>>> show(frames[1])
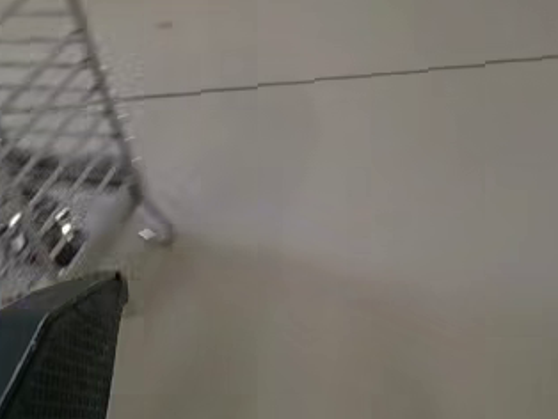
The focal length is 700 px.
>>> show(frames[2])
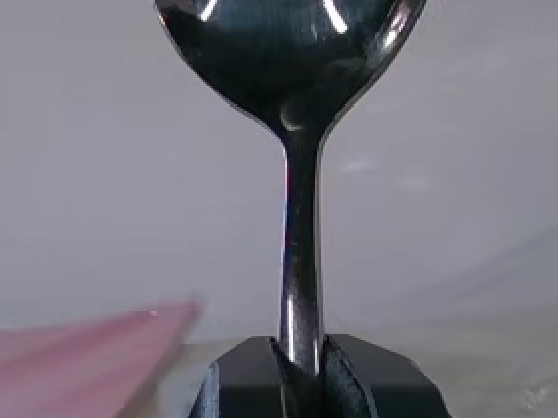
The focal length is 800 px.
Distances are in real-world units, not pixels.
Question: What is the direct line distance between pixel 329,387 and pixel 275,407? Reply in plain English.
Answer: ~1.3 centimetres

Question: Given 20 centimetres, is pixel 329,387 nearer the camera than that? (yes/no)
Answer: Yes.

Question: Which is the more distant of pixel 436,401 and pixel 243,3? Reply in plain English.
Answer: That's pixel 243,3.

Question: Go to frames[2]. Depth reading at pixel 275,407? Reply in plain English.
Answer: Somewhere near 7.4 centimetres.

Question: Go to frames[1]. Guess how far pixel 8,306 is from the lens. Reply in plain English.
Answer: Close to 7.8 centimetres.

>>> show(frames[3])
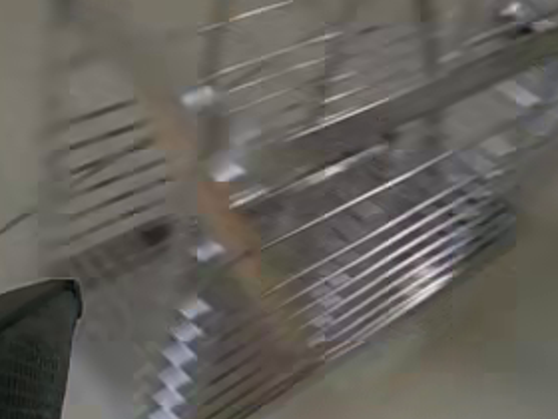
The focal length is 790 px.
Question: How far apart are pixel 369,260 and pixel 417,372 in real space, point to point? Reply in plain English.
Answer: Looks like 4.8 centimetres.

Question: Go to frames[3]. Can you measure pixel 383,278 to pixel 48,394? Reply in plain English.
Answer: roughly 23.2 centimetres

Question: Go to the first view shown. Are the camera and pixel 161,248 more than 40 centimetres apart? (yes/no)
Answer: No.

